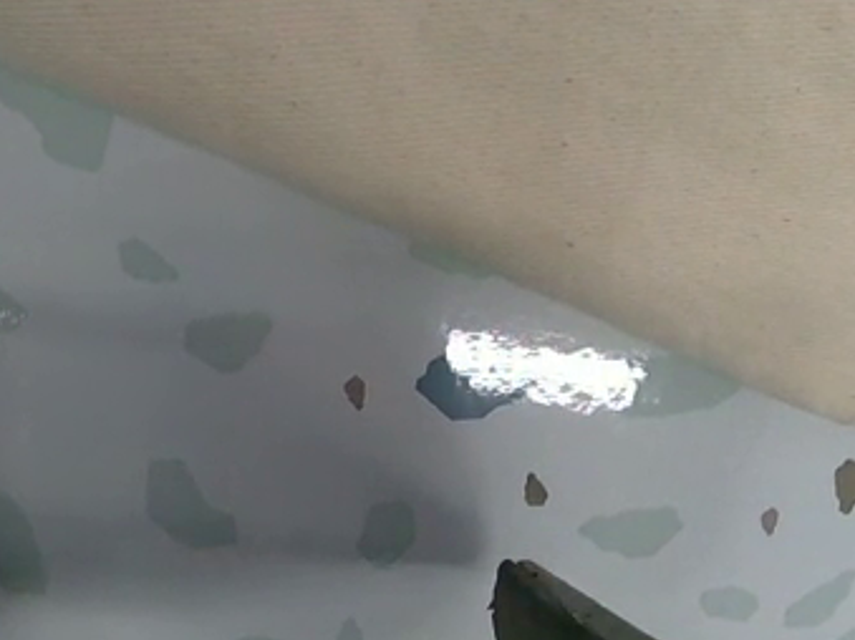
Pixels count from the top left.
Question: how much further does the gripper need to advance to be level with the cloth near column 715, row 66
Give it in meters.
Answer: 0.038 meters.

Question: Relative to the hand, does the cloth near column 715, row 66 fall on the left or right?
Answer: Right.

